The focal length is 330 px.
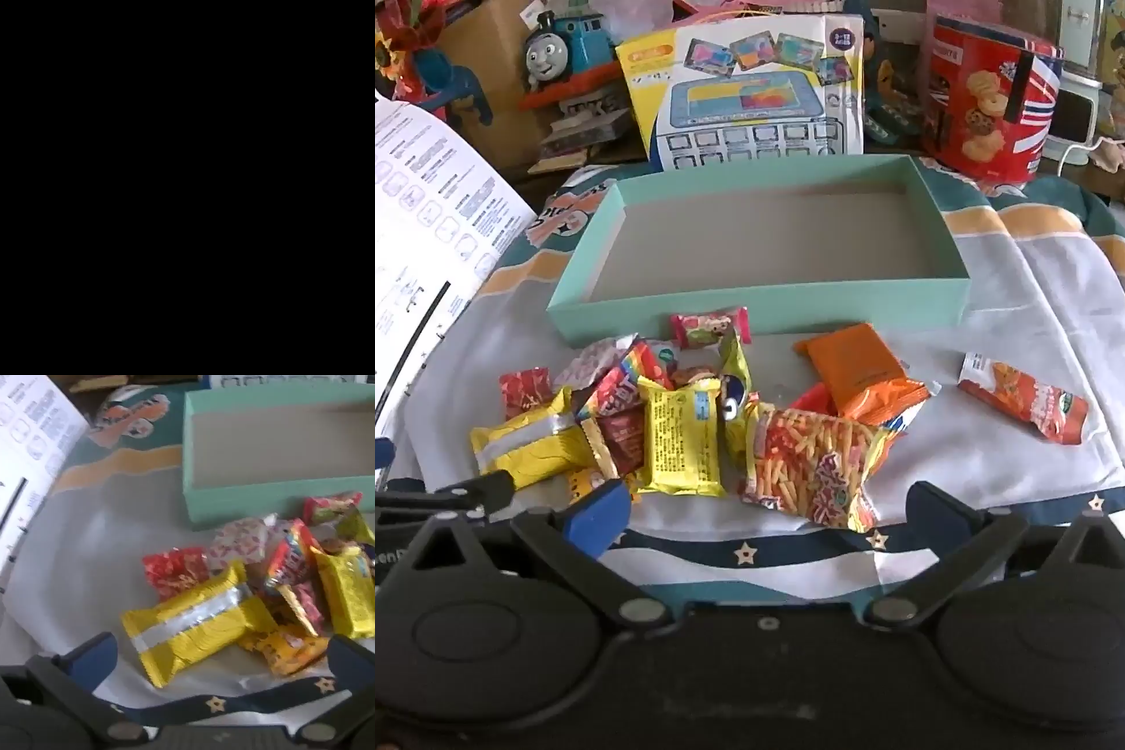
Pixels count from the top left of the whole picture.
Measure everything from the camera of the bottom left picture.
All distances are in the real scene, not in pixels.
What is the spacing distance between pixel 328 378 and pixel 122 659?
56.9 centimetres

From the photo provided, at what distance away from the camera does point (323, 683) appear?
232 millimetres

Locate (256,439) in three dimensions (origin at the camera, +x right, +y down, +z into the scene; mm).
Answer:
(98, -180, 451)

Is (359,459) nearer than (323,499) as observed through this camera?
No

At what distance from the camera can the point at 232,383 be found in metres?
0.536

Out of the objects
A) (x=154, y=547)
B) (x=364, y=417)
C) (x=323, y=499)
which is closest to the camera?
(x=323, y=499)

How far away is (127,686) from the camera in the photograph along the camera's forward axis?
0.907 ft

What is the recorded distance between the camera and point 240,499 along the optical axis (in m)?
0.335

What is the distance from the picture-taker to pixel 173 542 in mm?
366

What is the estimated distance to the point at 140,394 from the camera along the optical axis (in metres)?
0.617

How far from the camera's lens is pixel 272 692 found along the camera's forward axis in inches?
9.54

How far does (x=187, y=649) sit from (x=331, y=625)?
12.3 cm

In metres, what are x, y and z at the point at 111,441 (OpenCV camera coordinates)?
(-0.132, -0.202, 0.518)

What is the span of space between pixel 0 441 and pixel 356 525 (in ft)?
1.611

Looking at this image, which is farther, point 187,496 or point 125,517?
point 125,517

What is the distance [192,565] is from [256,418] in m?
0.307

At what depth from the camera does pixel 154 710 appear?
26.0 cm
